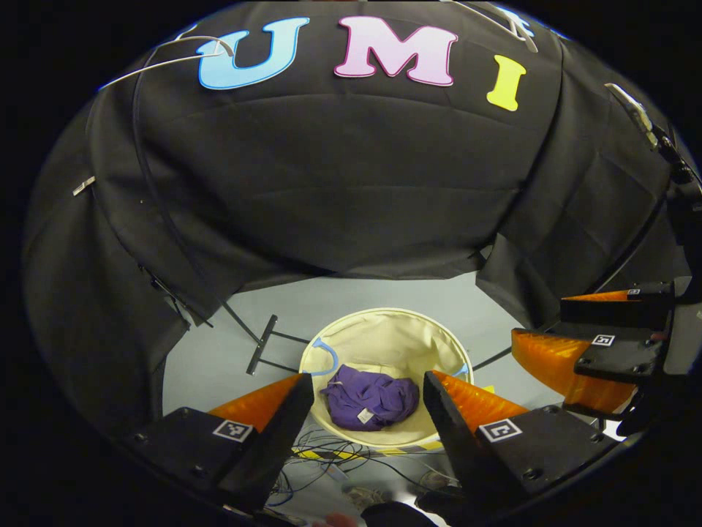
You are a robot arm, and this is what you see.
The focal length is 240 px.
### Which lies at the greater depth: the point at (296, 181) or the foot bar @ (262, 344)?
foot bar @ (262, 344)

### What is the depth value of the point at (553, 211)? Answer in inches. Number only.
26.9

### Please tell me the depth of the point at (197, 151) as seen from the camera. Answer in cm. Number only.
50.5

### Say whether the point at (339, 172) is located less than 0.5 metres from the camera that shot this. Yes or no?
No

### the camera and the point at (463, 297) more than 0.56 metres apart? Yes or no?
Yes

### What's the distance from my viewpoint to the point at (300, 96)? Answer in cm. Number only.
44.7

